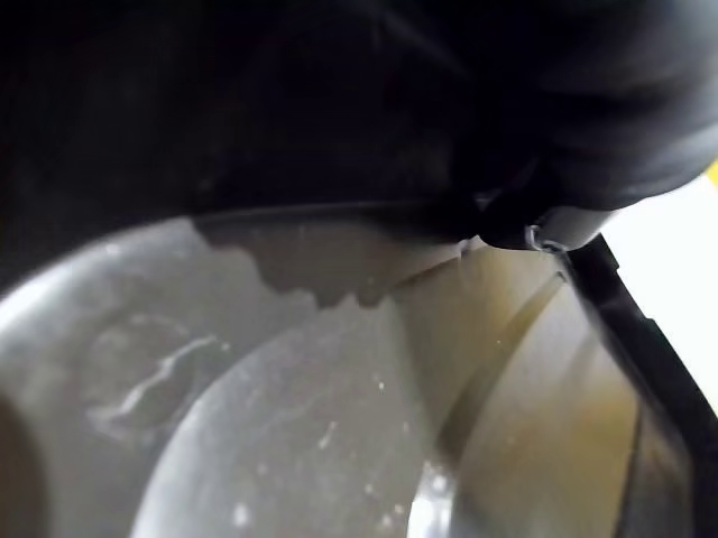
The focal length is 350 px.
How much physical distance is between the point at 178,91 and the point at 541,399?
141mm

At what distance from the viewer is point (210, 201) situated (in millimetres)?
72

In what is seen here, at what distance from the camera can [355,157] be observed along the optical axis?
0.083 metres

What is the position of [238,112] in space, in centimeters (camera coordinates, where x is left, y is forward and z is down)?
(2.4, 6.6, -3.3)

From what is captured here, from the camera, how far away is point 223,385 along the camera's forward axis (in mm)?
71

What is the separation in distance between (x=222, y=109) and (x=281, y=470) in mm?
72

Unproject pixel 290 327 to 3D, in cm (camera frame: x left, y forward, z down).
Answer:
(1.8, 8.1, 0.9)

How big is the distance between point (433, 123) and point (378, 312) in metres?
0.049

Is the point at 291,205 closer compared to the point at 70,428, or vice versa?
the point at 70,428

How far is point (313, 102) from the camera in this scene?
0.235 ft

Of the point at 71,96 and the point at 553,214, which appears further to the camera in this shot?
the point at 553,214

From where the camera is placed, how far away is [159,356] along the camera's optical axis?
65 mm

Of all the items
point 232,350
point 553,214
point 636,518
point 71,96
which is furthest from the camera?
point 636,518

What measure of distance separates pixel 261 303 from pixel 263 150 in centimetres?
3.2

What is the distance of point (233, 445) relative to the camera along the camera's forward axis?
6.9cm

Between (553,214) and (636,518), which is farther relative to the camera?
(636,518)

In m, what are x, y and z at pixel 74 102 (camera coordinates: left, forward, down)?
(0.044, 0.053, -0.028)

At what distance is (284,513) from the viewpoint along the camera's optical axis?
7.3cm

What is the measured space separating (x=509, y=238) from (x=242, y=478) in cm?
9.2

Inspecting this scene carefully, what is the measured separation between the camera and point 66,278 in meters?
0.058

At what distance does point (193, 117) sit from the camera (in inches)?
2.48

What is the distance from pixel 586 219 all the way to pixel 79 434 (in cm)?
11.5

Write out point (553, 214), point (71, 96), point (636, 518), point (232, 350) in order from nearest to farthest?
1. point (71, 96)
2. point (232, 350)
3. point (553, 214)
4. point (636, 518)
